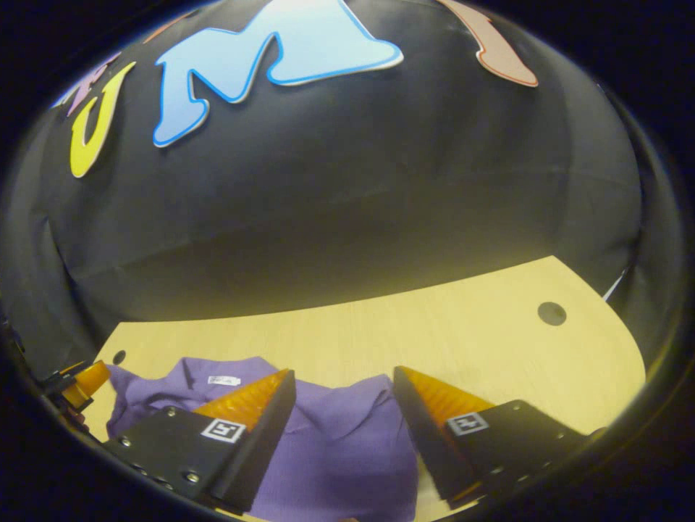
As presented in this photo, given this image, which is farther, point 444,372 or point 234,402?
point 444,372

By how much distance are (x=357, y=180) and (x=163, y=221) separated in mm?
299

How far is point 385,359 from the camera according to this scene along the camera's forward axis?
0.246 metres

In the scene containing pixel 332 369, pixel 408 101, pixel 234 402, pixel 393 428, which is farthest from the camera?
pixel 332 369

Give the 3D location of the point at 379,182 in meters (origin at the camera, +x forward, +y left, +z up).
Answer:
(0.250, -0.037, 0.102)

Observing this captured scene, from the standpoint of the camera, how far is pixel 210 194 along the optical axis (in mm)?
253

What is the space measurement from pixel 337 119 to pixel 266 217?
158 millimetres

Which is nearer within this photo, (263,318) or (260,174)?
(260,174)

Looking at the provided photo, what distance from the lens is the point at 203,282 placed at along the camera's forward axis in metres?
0.330

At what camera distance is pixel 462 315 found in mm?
277

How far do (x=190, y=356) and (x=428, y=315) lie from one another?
389mm

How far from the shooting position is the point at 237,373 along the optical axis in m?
0.252

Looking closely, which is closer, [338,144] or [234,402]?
[234,402]

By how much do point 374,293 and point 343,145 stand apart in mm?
235

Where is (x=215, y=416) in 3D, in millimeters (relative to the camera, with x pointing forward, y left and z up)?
(68, 58, -78)

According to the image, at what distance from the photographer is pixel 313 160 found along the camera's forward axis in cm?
23.5

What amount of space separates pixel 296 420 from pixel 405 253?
0.860 feet

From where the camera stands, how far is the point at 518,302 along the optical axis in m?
0.264

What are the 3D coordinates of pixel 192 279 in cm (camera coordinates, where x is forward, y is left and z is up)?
(32.7, 26.1, -3.4)

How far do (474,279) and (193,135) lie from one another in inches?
18.57

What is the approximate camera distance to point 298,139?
0.722 feet

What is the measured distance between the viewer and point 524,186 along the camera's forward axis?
249mm

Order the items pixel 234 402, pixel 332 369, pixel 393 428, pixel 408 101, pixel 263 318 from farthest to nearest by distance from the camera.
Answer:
pixel 263 318 > pixel 332 369 > pixel 408 101 > pixel 393 428 > pixel 234 402
